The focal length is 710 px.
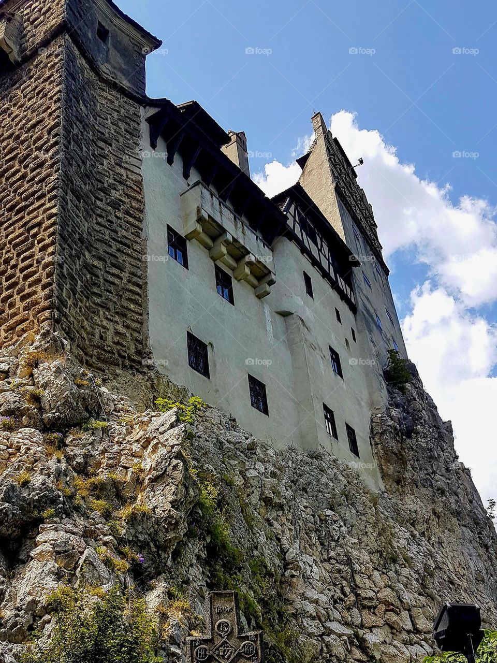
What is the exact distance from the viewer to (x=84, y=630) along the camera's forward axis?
709 centimetres

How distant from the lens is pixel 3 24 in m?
16.6

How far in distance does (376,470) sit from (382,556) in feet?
18.1

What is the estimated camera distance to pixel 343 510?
17.5 meters

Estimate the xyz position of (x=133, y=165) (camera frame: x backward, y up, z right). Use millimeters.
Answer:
(-16672, 3920, -2709)

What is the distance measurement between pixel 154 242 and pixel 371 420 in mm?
11870

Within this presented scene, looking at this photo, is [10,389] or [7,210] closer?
[10,389]

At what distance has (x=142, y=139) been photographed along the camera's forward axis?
687 inches

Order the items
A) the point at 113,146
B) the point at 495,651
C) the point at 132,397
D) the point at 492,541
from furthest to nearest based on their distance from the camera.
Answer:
1. the point at 492,541
2. the point at 113,146
3. the point at 132,397
4. the point at 495,651

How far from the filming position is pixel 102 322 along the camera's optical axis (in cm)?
1374

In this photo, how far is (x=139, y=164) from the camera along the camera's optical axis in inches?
661

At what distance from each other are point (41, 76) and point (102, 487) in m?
10.1

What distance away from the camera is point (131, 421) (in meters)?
11.9

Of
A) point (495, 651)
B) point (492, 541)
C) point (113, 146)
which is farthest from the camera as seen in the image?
point (492, 541)

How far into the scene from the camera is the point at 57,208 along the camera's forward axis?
1373cm

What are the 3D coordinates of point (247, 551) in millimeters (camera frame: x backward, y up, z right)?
(-12422, -3868, -14)

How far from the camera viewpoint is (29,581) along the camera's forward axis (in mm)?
8000

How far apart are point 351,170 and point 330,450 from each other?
801 inches

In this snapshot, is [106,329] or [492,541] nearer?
[106,329]

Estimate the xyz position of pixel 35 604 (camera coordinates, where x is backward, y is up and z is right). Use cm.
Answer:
(-773, -298, -233)

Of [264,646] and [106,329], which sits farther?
[106,329]

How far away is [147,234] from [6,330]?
4.29m

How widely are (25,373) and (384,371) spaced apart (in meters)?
18.8
